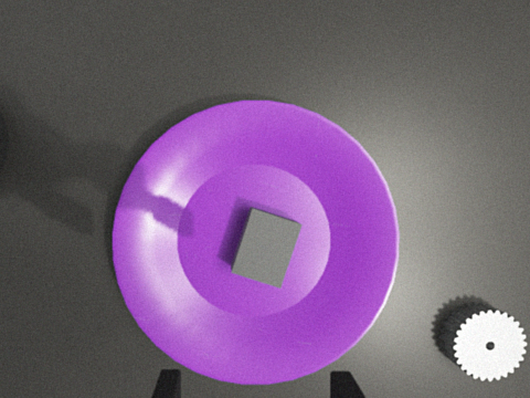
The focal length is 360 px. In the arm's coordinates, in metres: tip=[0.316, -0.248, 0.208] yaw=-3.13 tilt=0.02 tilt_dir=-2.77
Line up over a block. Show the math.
Block: pixel (265, 247)
Where the gripper would land: (239, 288)
Error right in the image: about 0.017 m
Error up in the image: about 0.037 m
Image right, in the arm's axes = (cos(yaw), sin(yaw)) = (cos(-3.13), sin(-3.13)) = (-1.000, -0.012)
Image up, in the arm's axes = (-sin(yaw), cos(yaw)) = (0.012, -1.000)
Move = error right * image right + error up * image up = 0.017 * (-1.000, -0.012) + 0.037 * (0.012, -1.000) = (-0.017, -0.037) m
Target = tip + move = (0.316, -0.248) + (-0.017, -0.037) = (0.299, -0.285) m
Length of the move = sqrt((-0.017)^2 + (-0.037)^2) = 0.041 m
Already lined up (within 0.02 m)? 0.041 >= 0.02, so no
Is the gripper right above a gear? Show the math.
Gear: pixel (483, 341)
Where the gripper would land: (239, 288)
Error right in the image: about 0.184 m
Error up in the image: about -0.036 m
Image right, in the arm's axes = (cos(yaw), sin(yaw)) = (cos(-3.13), sin(-3.13)) = (-1.000, -0.012)
Image up, in the arm's axes = (-sin(yaw), cos(yaw)) = (0.012, -1.000)
Move = error right * image right + error up * image up = 0.184 * (-1.000, -0.012) + (-0.036) * (0.012, -1.000) = (-0.184, 0.034) m
Target = tip + move = (0.316, -0.248) + (-0.184, 0.034) = (0.132, -0.214) m
Length of the move = sqrt((-0.184)^2 + 0.034^2) = 0.187 m
Lined up (within 0.02 m)? 0.187 >= 0.02, so no
